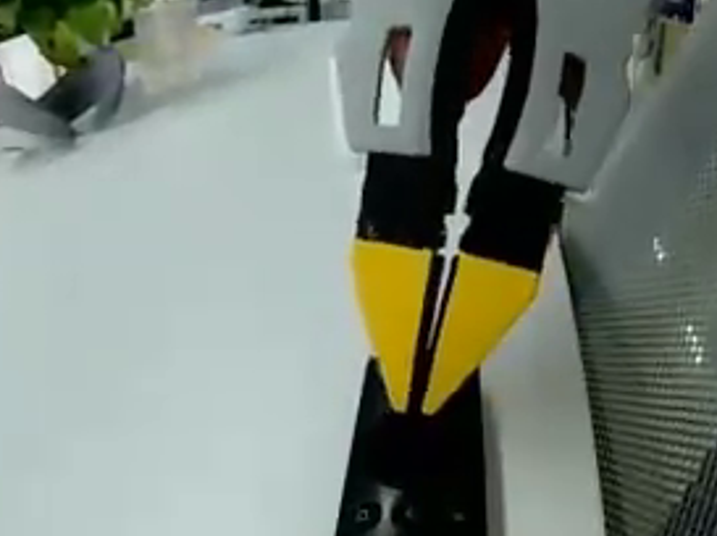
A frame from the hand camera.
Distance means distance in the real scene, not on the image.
Straight-line distance, the spot at pixel [271, 85] to the spot at pixel [250, 211]: 39 cm.
Relative to the camera, the spot at pixel [655, 203] sits at a depth of 21 cm.
Depth comparison of the spot at pixel [697, 269] and the spot at pixel [174, 342]: the farther is the spot at pixel [174, 342].
As far as I can tell, the spot at pixel [208, 169] is 39 cm from the camera.
